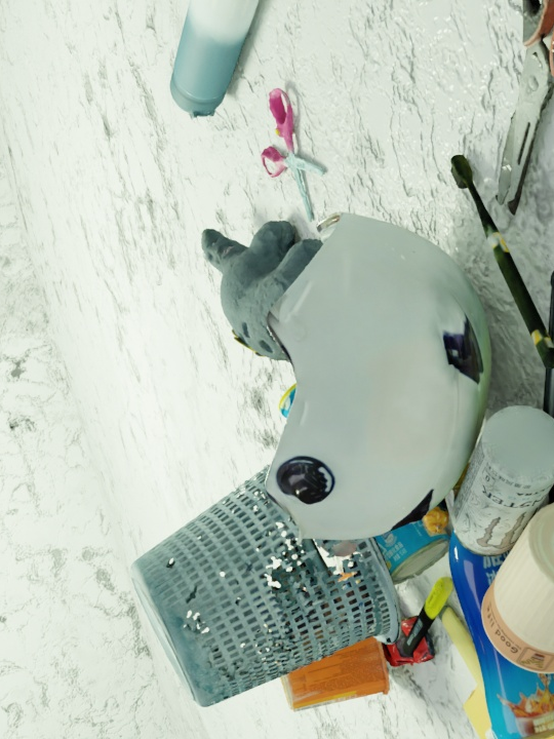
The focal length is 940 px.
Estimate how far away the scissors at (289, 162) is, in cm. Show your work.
Opposite edges: (276, 88), (315, 222)
Actual span across the view ≈ 14.0 cm
Apparent span = √((315 − 276)² + (222 − 88)²) = 140 px
Depth = focal length × actual span / apparent span = 940 × 14.0 / 140 = 94.0 cm
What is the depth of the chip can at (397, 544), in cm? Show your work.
Opposite edges: (290, 385), (418, 575)
Actual span across the view ≈ 22.0 cm
Apparent span = √((418 − 290)² + (575 − 385)²) = 229 px
Depth = focal length × actual span / apparent span = 940 × 22.0 / 229 = 90.3 cm
